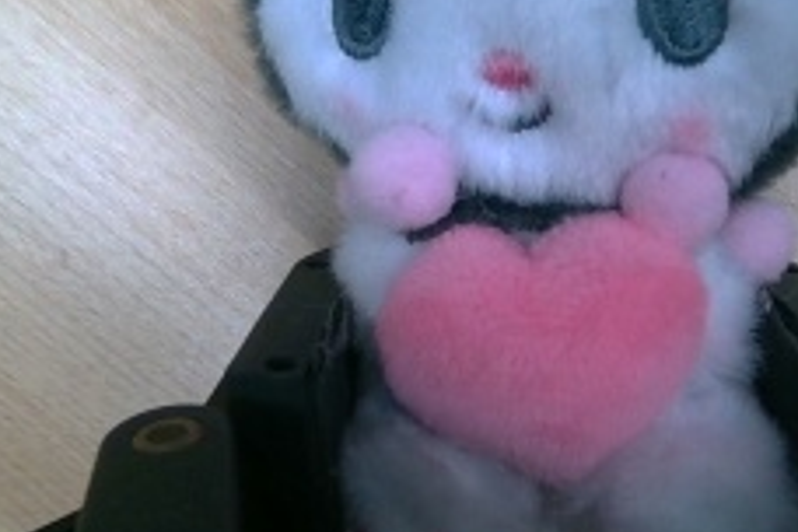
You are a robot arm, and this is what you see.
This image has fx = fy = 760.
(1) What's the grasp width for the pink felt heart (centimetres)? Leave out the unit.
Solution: 2.4
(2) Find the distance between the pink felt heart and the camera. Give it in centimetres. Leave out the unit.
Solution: 6.1
